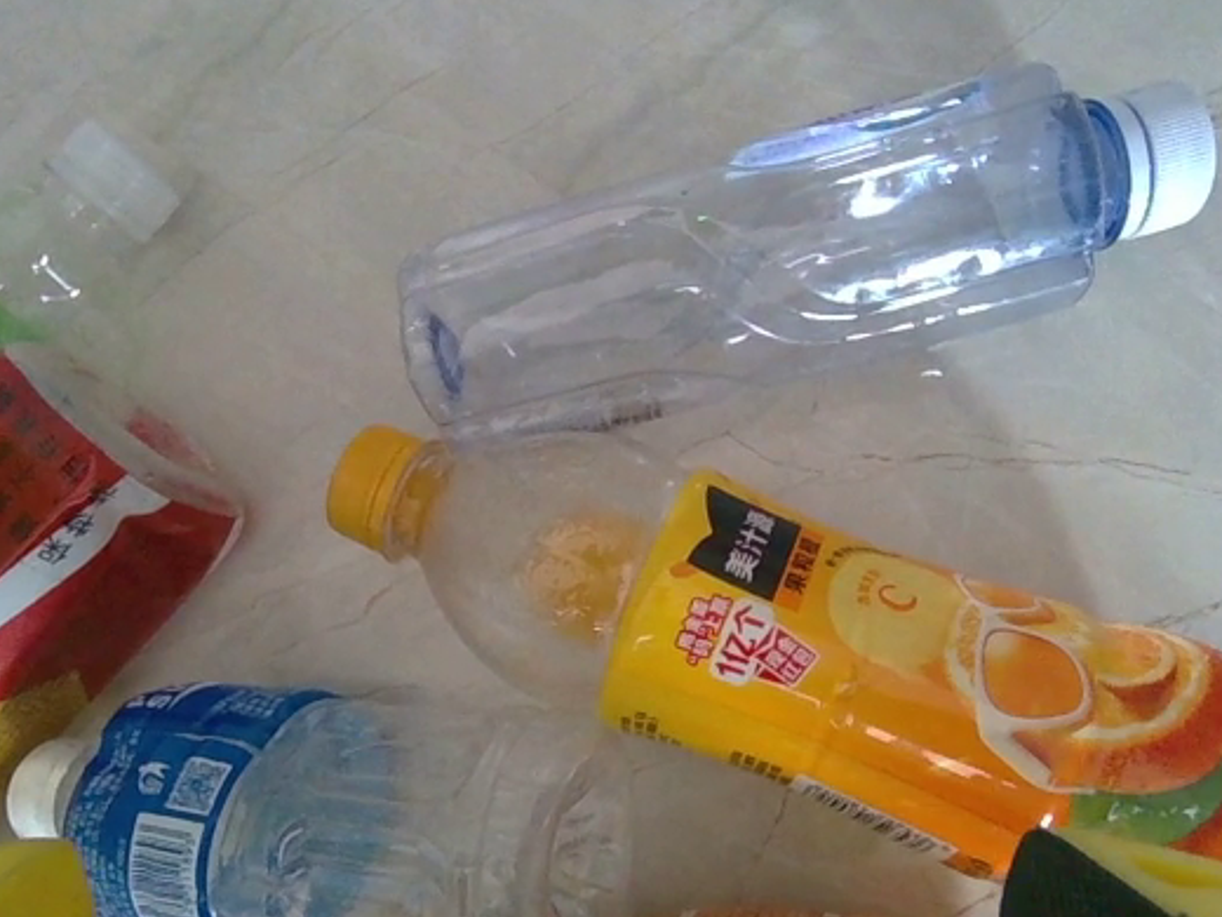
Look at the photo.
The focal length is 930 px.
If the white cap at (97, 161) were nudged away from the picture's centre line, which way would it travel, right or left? left
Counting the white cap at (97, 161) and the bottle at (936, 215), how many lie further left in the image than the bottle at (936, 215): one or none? one
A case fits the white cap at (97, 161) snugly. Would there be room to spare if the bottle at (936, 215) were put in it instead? no
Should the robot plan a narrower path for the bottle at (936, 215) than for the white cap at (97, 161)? no
